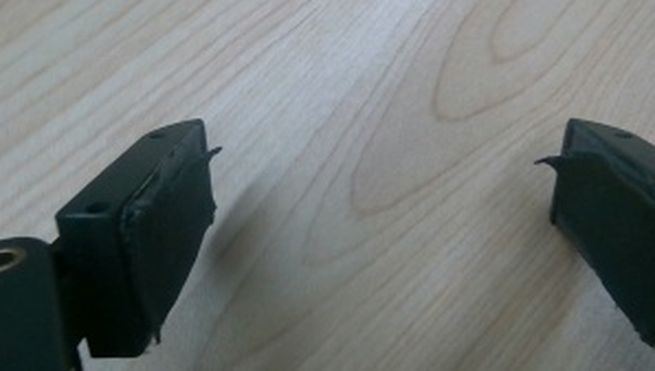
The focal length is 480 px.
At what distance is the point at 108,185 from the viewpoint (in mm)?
72

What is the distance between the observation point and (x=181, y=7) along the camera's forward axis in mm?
127

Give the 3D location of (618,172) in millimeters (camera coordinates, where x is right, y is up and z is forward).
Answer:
(47, 2, 74)

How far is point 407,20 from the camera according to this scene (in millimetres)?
120

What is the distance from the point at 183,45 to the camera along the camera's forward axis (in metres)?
0.124

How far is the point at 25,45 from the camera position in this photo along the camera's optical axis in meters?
0.128

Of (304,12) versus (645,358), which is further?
(304,12)

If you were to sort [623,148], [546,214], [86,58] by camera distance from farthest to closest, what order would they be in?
[86,58] → [546,214] → [623,148]

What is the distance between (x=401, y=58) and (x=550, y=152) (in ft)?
0.139

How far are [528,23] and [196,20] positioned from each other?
0.285 ft

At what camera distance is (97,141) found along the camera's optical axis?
118 mm

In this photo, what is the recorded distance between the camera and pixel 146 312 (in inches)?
2.76

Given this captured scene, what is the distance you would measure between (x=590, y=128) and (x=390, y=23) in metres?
0.058

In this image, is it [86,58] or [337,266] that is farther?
[86,58]

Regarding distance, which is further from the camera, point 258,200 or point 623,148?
point 258,200

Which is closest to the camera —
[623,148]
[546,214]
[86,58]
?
[623,148]

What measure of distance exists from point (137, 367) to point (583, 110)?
11.5 cm

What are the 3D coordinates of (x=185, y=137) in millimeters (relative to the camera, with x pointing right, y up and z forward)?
(-25, 9, 87)

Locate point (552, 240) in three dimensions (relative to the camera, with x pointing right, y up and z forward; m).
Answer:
(0.049, -0.012, 0.102)

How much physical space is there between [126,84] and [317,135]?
2.03 inches

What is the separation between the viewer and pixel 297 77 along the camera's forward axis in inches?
4.64

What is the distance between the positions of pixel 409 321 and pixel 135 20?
104mm

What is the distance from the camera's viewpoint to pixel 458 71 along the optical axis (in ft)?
0.377
